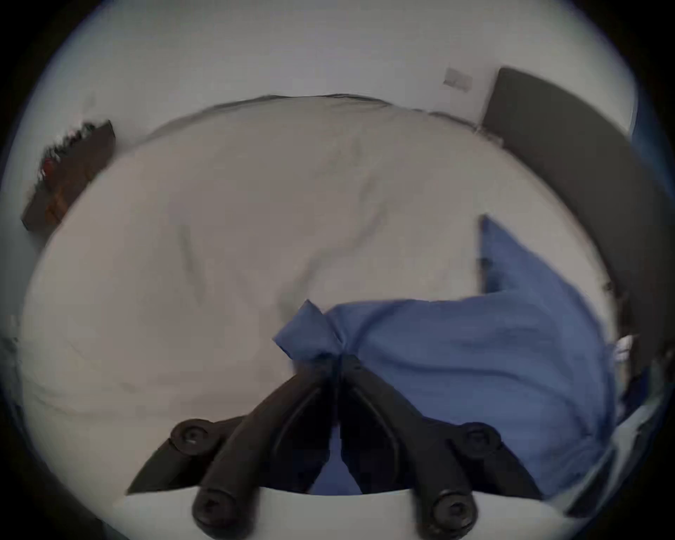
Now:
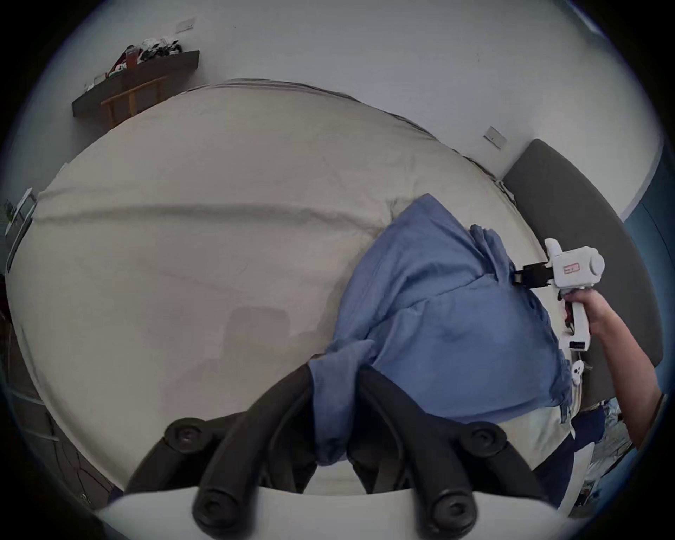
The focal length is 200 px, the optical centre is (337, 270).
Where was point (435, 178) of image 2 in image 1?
[403, 158]
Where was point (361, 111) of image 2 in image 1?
[285, 105]
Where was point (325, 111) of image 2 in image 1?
[228, 126]
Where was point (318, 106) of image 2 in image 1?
[222, 123]
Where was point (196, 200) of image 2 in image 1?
out of view
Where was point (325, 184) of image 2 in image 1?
[167, 302]
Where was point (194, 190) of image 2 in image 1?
out of view
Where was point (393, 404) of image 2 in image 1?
on the gripper
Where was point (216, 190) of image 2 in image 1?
out of view
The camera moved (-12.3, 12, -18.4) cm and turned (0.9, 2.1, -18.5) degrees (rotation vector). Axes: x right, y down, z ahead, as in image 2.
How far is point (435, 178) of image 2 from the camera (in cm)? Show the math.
In image 1: (403, 158)
Lens distortion: too large to triangulate
Depth by eye ~ 49.5 cm
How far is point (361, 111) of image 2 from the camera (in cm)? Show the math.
In image 1: (285, 105)
Lens distortion: too large to triangulate
Depth by eye ~ 73.0 cm
